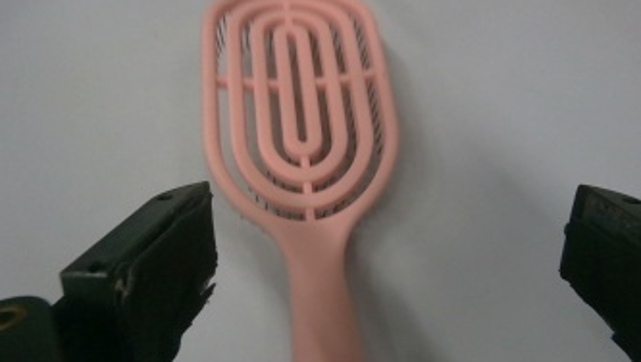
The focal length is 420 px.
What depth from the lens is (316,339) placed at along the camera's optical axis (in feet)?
0.44

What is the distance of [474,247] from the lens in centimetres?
16.8

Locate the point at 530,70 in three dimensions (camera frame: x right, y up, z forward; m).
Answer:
(0.102, 0.054, 0.196)

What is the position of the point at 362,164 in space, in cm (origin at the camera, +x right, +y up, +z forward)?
(1.6, 0.6, 15.4)

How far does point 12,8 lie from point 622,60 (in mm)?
319

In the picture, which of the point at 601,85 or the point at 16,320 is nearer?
the point at 16,320

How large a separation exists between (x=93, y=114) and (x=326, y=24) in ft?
0.39

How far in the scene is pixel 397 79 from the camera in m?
0.20

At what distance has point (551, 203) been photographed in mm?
172

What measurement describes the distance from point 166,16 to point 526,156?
0.19 meters

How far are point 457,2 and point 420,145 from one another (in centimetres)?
8.6

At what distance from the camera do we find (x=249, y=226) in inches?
7.10

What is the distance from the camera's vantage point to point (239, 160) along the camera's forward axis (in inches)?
6.46

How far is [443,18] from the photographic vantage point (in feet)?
0.69

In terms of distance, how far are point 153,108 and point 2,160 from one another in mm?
72

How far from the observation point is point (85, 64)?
0.719ft

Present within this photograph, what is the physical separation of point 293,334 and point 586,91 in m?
0.17

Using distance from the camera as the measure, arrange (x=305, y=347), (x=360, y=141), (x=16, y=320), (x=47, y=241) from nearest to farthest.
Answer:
(x=16, y=320)
(x=305, y=347)
(x=360, y=141)
(x=47, y=241)

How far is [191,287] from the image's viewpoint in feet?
0.28

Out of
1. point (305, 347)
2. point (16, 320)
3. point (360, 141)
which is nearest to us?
point (16, 320)

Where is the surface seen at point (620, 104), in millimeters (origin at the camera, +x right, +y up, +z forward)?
(140, 36, 186)

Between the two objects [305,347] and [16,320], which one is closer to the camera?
[16,320]
